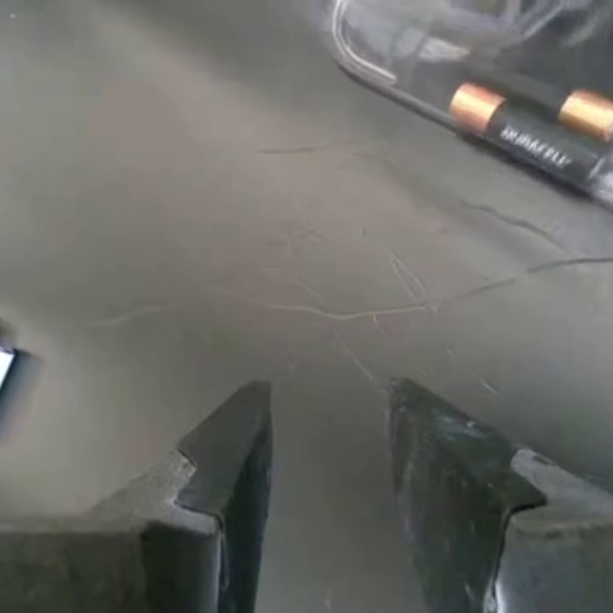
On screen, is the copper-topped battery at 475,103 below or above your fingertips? Above
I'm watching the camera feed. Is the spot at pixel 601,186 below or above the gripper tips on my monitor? Above
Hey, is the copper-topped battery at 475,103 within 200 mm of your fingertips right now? Yes
